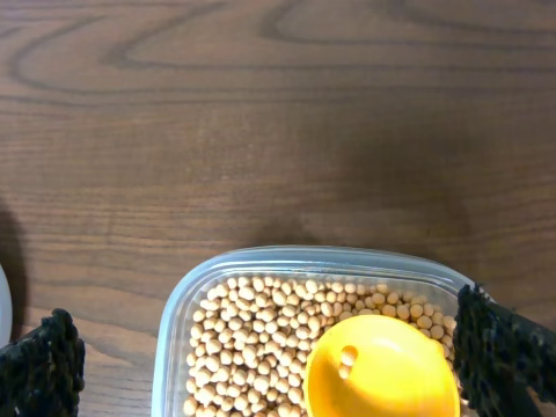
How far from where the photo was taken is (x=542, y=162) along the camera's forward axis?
24.7 cm

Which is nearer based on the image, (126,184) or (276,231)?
(276,231)

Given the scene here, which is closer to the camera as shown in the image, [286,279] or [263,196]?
[286,279]

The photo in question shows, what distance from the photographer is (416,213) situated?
24.9 cm

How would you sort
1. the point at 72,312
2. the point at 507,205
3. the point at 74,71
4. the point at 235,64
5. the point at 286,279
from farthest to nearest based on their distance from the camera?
the point at 74,71 → the point at 235,64 → the point at 72,312 → the point at 507,205 → the point at 286,279

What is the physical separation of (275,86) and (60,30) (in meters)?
0.215

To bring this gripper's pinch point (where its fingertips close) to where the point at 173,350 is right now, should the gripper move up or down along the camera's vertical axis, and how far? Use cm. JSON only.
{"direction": "down", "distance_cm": 3.6}

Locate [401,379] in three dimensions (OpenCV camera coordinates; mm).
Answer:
(57, 80, 178)

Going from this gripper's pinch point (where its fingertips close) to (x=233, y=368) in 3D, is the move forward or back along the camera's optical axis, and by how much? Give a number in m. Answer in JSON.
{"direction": "forward", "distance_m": 0.093}

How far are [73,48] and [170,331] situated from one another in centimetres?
28.2

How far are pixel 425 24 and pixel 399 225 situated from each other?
153mm

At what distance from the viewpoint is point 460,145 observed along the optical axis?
0.256 m

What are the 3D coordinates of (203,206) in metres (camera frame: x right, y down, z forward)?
(-0.055, -0.001, 0.271)

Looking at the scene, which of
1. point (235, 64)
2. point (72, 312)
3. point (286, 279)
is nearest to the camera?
point (286, 279)

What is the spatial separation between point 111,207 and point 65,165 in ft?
0.198

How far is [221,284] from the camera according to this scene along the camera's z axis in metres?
0.194

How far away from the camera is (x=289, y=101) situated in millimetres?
282

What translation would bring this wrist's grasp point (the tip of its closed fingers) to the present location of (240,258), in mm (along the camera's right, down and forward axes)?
(-13, -9, 93)

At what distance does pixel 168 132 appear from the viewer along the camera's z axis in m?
0.290

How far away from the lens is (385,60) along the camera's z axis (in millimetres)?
279

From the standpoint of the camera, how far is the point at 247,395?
18.6cm

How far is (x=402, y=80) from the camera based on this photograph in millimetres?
273

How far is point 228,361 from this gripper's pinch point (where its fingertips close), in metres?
0.103

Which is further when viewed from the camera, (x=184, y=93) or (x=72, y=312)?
(x=184, y=93)

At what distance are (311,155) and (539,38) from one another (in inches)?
6.92

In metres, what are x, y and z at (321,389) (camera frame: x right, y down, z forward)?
(0.021, 0.088, 0.184)

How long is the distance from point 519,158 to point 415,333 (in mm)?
149
